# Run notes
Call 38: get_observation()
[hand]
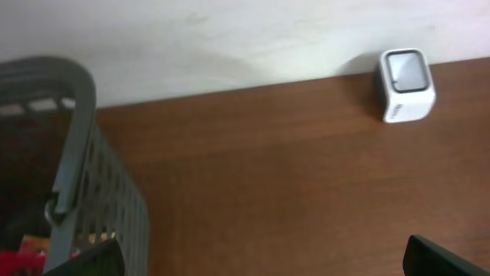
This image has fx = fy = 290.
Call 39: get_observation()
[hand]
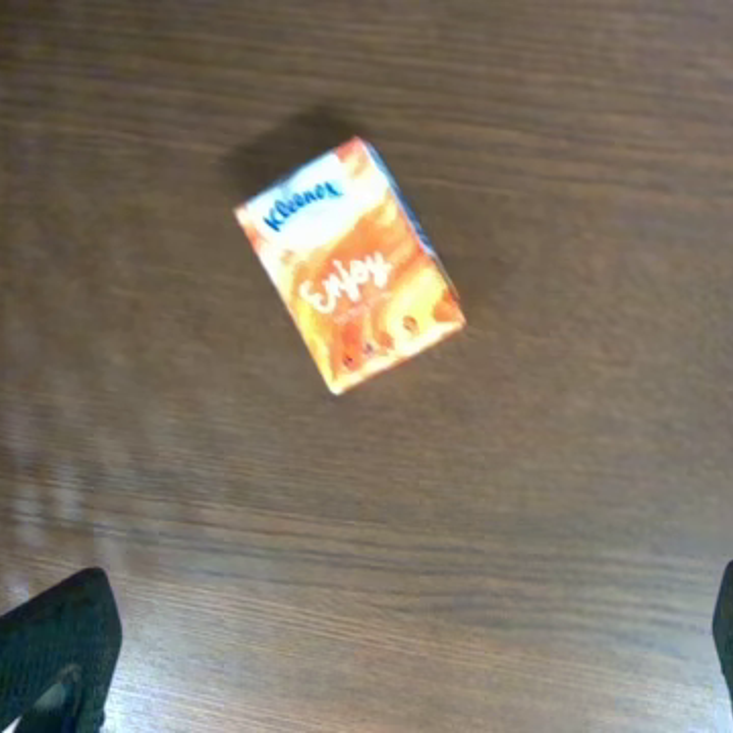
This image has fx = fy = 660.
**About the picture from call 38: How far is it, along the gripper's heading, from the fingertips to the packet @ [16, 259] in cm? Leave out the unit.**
19.2

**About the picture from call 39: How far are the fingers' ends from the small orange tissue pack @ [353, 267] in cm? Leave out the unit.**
15.4

